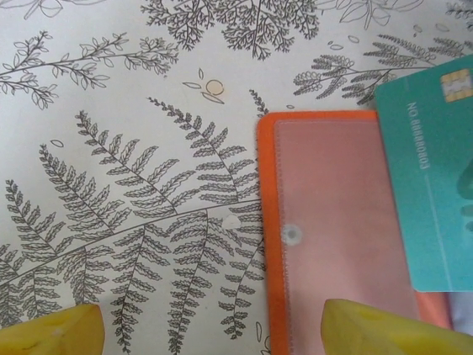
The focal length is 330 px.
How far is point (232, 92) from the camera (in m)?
0.140
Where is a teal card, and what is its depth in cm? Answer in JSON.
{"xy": [430, 185], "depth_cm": 12.4}
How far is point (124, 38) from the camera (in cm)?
14.1
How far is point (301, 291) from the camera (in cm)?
12.5
